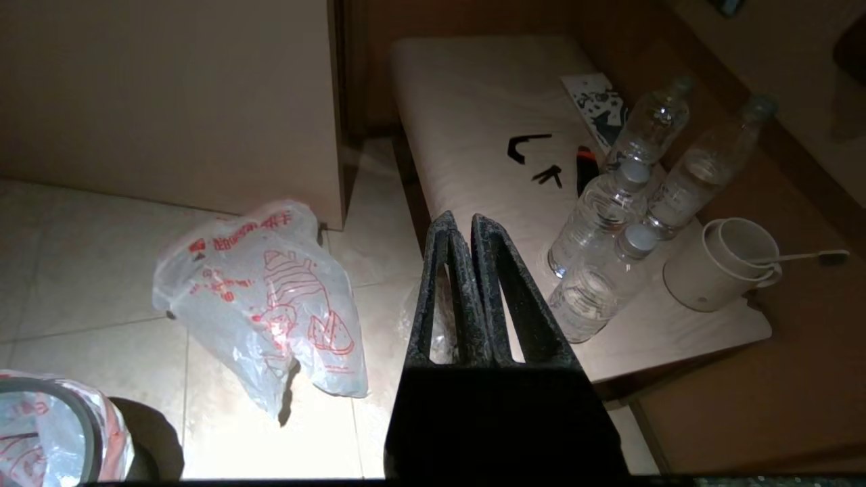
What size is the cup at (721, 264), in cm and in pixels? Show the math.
Physical span ≈ 9.7 cm
Endpoints: (703, 227), (736, 296)
Apparent span = √((736 - 703)² + (296 - 227)²) = 76 px
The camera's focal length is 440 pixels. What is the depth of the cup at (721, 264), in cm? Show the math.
Distance from the camera = focal length · physical span / apparent span = 440 · 9.7 / 76 = 56.2 cm
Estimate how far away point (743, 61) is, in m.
0.58
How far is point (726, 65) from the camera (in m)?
0.61
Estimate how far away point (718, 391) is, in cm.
70.7
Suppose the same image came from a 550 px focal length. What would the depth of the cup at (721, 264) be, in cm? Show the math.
Distance from the camera = focal length · physical span / apparent span = 550 · 9.7 / 76 = 70.2 cm
